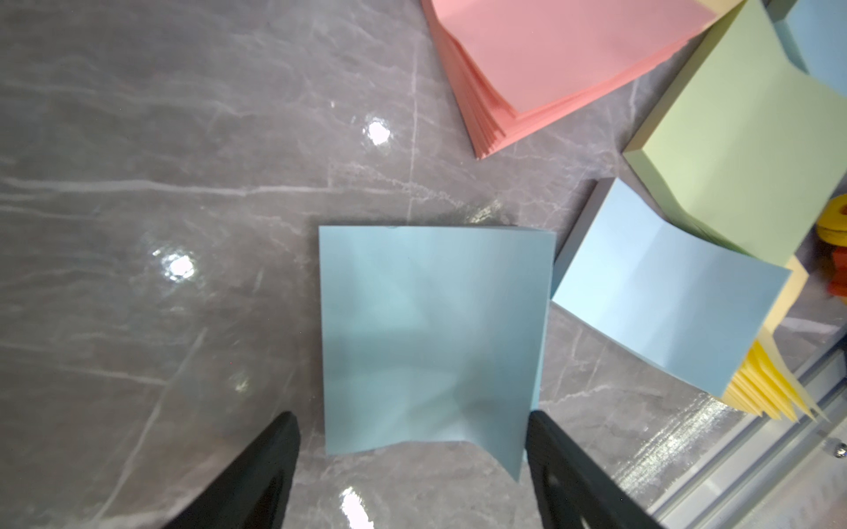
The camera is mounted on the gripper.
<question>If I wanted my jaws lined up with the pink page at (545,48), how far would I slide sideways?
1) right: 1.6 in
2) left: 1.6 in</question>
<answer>1</answer>
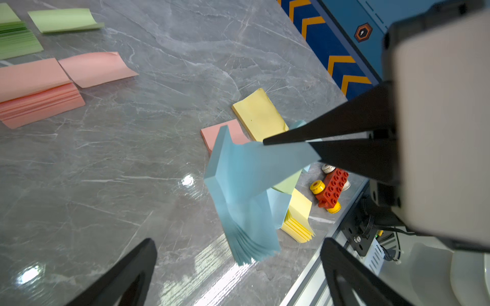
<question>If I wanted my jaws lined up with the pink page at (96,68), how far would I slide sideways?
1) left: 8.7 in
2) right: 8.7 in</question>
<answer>1</answer>
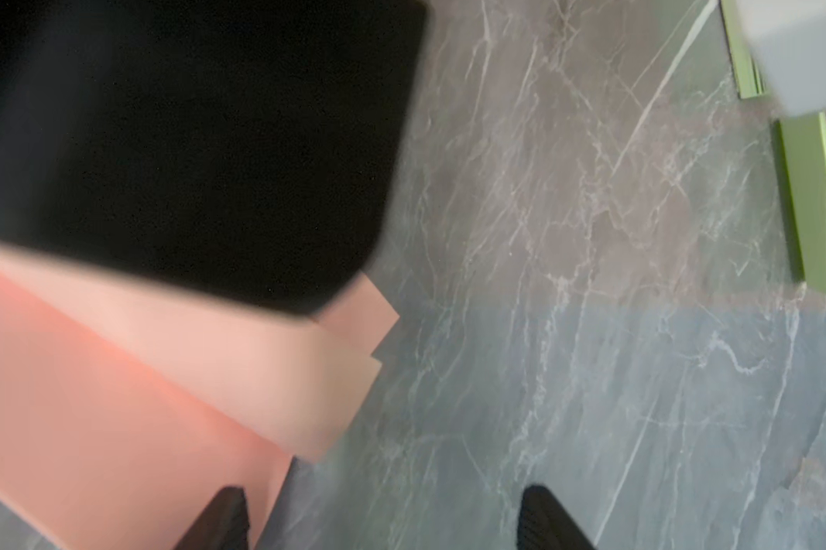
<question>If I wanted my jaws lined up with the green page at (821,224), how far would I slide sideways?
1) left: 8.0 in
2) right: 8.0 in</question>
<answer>2</answer>
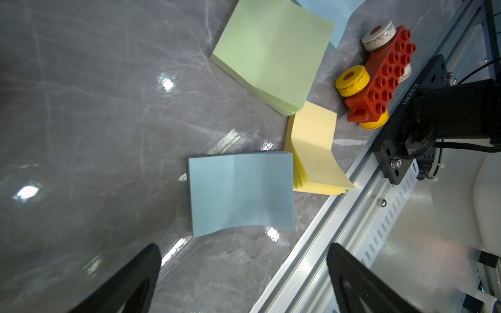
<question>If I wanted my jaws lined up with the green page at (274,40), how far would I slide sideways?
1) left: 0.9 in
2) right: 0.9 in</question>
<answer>2</answer>
